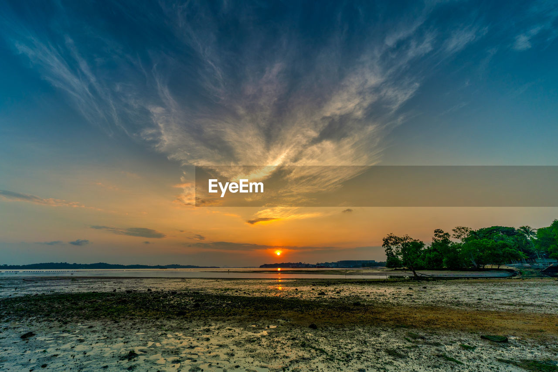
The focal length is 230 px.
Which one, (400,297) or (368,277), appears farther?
(368,277)

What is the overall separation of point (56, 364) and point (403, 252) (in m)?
61.6

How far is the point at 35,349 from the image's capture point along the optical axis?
10.2 meters

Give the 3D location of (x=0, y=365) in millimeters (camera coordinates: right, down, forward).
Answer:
(-10165, 6559, 8539)

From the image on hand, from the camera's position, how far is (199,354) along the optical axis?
30.9ft

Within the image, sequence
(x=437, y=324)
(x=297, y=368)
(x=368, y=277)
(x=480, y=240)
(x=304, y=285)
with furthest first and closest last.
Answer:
(x=480, y=240) > (x=368, y=277) > (x=304, y=285) > (x=437, y=324) > (x=297, y=368)

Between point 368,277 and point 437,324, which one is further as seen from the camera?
point 368,277

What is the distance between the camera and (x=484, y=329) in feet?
40.5

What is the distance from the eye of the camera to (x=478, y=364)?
841 cm

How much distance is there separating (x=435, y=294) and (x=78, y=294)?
40940mm

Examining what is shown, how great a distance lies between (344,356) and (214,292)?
2446 cm

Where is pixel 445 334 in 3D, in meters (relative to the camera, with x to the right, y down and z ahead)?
(8.40, 7.48, 11.80)

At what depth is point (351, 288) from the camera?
34.7 meters

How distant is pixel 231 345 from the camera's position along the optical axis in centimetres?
1051

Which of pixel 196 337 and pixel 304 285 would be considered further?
pixel 304 285

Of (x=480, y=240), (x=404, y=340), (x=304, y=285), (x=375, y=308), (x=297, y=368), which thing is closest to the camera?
(x=297, y=368)

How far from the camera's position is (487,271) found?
6328cm

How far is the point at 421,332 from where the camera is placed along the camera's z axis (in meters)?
12.1

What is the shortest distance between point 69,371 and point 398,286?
3710 centimetres

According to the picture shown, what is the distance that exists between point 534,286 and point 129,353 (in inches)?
1731

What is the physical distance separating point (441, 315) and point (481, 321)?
7.19 feet

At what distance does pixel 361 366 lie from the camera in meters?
8.29

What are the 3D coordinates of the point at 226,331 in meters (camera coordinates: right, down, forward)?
(-2.90, 7.95, 12.80)
